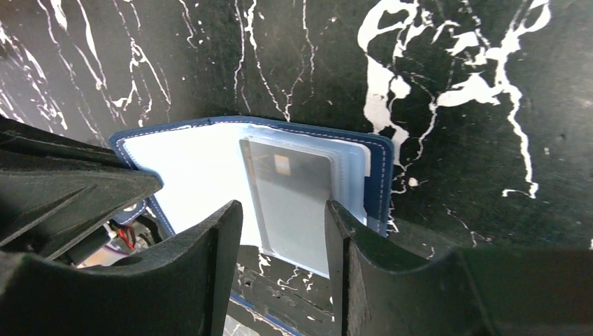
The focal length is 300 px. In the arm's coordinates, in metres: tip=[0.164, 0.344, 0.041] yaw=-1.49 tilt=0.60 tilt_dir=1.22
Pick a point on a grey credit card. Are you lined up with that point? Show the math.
Grey credit card: pixel (289, 173)
Where the gripper would land, going straight down: (297, 189)
Error right in the picture ≈ -0.005 m
Error up in the picture ≈ 0.009 m
Picture right, in the arm's axes = (cos(yaw), sin(yaw)) = (cos(-1.49), sin(-1.49)) = (0.081, -0.997)
Picture up, in the arm's axes = (-sin(yaw), cos(yaw)) = (0.997, 0.081)
Move = error right × picture right + error up × picture up = -0.005 × (0.081, -0.997) + 0.009 × (0.997, 0.081) = (0.009, 0.006) m
Target = tip + move = (0.164, 0.344) + (0.009, 0.006) = (0.173, 0.350) m
Distance to move = √(0.009² + 0.006²) = 0.011 m
Lined up (within 0.02 m)? 0.011 < 0.02, so yes
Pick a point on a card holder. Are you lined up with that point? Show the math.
Card holder: pixel (314, 164)
Where the gripper would land, going straight down: (297, 189)
Error right in the picture ≈ 0.009 m
Error up in the picture ≈ 0.019 m
Picture right, in the arm's axes = (cos(yaw), sin(yaw)) = (cos(-1.49), sin(-1.49)) = (0.081, -0.997)
Picture up, in the arm's axes = (-sin(yaw), cos(yaw)) = (0.997, 0.081)
Move = error right × picture right + error up × picture up = 0.009 × (0.081, -0.997) + 0.019 × (0.997, 0.081) = (0.020, -0.007) m
Target = tip + move = (0.164, 0.344) + (0.020, -0.007) = (0.184, 0.337) m
Distance to move = √(0.020² + (-0.007)²) = 0.021 m
Lined up (within 0.02 m)? 0.021 ≥ 0.02, so no
